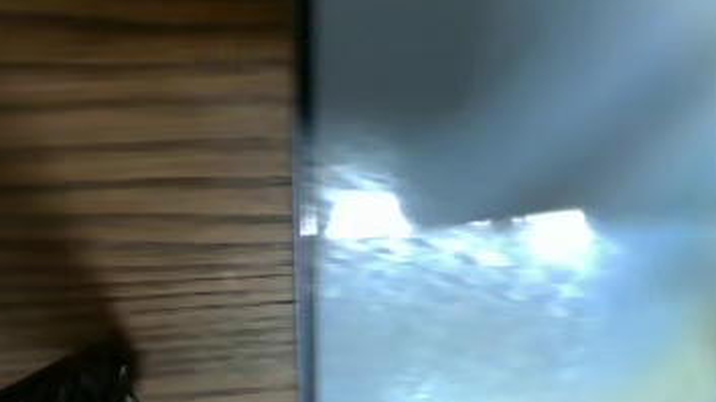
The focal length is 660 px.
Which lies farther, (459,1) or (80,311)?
(80,311)

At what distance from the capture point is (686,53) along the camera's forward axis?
0.229 feet

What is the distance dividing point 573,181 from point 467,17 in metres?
0.025

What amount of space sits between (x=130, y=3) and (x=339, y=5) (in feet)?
0.075

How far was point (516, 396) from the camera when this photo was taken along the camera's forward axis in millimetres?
101

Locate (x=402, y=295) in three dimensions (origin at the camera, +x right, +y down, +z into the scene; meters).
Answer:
(0.006, 0.013, 0.093)

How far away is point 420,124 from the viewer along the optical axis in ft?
0.256

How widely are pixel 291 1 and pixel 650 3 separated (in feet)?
0.130

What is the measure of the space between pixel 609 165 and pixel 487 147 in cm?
1.6

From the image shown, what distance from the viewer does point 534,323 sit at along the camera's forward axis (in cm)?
9.3

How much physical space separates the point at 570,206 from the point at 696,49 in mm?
25

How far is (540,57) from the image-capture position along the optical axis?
71 millimetres

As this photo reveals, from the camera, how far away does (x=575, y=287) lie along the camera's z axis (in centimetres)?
8.9

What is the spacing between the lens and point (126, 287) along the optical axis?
9.7 cm

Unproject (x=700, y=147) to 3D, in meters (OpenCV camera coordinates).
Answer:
(0.042, -0.007, 0.076)

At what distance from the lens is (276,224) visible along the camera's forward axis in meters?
0.091

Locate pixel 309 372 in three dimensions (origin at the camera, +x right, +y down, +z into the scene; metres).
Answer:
(-0.007, 0.026, 0.105)

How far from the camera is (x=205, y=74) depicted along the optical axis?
79mm

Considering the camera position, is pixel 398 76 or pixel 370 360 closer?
pixel 398 76

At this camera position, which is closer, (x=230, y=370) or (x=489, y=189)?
(x=489, y=189)
